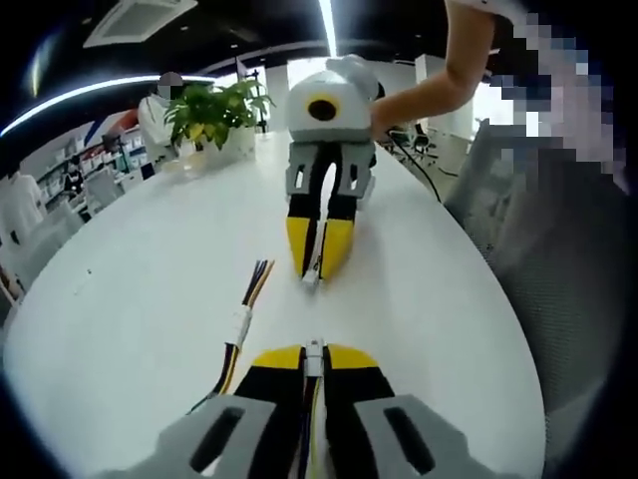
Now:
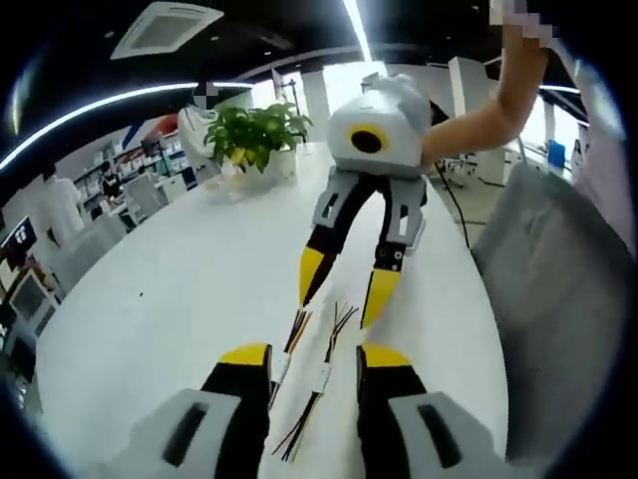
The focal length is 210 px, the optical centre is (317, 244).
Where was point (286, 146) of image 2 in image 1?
[246, 124]
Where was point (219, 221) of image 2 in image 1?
[175, 196]
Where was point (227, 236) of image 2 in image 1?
[182, 206]
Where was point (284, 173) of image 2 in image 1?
[243, 149]
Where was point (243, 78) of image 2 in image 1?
[207, 71]
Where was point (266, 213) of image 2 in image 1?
[223, 184]
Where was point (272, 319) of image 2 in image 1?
[227, 274]
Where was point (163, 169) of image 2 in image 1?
[123, 165]
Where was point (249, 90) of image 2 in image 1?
[212, 84]
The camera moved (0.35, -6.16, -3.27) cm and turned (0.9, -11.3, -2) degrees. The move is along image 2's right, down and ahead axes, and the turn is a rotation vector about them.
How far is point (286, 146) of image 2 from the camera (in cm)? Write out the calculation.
Match in image 1: (246, 124)
Lens distortion: too large to triangulate
Depth by eye: about 66.6 cm
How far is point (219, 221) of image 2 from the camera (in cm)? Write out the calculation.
Match in image 1: (175, 196)
Lens distortion: too large to triangulate
Depth by eye: about 53.7 cm
